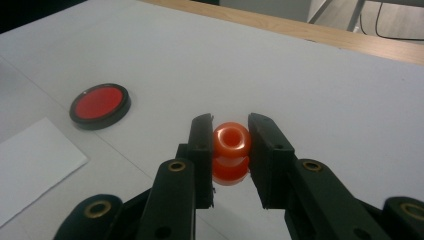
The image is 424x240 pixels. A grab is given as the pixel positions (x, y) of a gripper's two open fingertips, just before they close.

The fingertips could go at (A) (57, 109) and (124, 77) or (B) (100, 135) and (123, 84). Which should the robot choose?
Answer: B

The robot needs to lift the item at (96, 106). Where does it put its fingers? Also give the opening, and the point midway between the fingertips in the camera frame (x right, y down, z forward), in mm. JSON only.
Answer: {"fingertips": [[65, 127], [136, 91]], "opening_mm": 90, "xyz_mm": [-132, -14, 263]}

